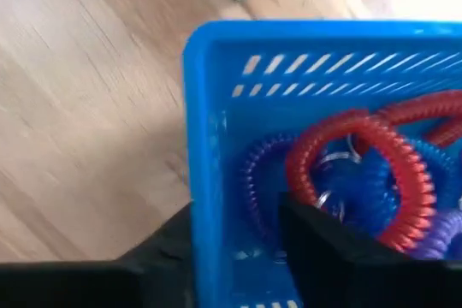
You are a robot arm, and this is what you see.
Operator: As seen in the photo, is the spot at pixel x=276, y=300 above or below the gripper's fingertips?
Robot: Below
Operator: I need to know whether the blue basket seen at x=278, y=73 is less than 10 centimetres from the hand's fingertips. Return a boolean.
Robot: True
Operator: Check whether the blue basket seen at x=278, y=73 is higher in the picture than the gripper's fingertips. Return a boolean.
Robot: True
